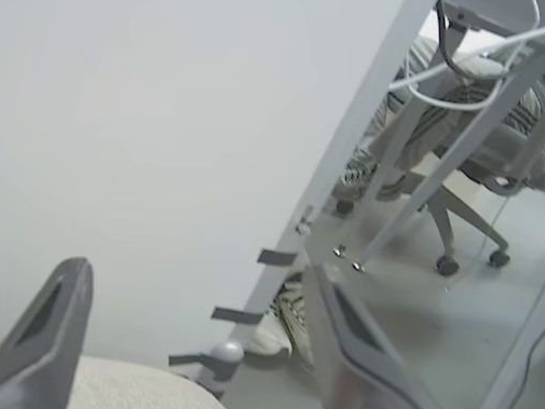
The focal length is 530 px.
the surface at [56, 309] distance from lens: 87 mm.
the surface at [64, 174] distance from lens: 482 mm.
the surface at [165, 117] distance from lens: 485 mm.
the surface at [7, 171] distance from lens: 460 mm.
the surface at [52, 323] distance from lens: 83 mm.
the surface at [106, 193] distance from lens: 507 mm.
